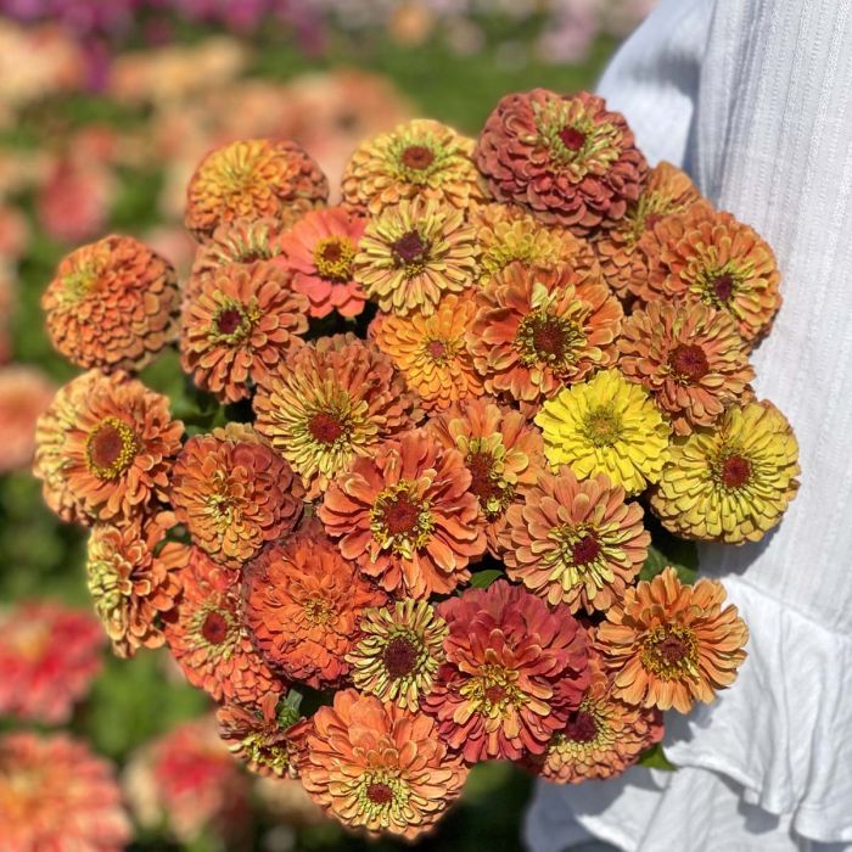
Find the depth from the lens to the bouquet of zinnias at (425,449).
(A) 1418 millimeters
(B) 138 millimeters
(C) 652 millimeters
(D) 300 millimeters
(C)
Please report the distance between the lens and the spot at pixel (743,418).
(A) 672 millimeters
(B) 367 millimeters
(A)
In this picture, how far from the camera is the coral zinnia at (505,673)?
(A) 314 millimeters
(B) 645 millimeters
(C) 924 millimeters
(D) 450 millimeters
(B)
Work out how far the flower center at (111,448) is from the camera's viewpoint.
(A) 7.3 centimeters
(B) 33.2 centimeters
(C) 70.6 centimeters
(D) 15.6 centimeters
(C)
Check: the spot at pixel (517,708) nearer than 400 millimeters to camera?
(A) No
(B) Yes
(A)
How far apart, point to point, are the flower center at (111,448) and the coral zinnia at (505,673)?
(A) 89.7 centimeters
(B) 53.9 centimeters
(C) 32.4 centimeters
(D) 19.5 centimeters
(D)
